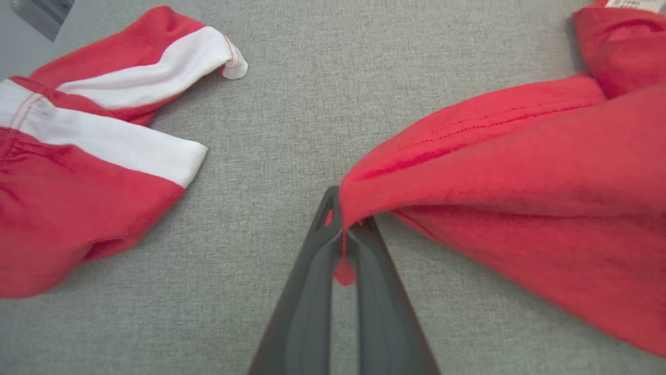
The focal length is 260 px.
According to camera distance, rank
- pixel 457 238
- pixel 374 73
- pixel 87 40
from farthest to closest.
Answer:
1. pixel 87 40
2. pixel 374 73
3. pixel 457 238

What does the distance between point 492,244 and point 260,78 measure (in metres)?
0.16

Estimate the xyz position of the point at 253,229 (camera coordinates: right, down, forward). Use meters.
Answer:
(-0.043, 0.027, 0.138)

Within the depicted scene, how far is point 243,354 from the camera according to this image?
12.5 centimetres

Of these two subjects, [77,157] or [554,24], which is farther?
[554,24]

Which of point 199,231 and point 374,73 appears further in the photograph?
point 374,73

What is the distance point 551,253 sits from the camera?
4.28 inches

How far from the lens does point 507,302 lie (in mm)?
123

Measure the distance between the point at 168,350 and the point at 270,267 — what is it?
0.220ft

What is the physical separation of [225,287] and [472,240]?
124mm

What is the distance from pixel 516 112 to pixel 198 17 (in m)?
0.23

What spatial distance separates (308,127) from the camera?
15.2 centimetres

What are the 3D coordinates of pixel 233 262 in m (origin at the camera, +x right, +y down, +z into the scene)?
(-0.052, 0.044, 0.134)

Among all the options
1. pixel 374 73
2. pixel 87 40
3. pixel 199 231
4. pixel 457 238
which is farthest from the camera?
pixel 87 40

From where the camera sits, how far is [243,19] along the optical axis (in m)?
0.19

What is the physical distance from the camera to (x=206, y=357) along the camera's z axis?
12.6 cm

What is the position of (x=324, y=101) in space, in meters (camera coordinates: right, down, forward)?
(-0.004, -0.048, 0.157)

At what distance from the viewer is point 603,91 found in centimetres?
13.7

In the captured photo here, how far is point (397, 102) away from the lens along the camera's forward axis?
15.2 centimetres

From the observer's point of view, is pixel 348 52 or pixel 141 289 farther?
pixel 348 52

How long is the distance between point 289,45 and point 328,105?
0.06m

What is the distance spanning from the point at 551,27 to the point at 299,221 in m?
0.21

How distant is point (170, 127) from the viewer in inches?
6.33
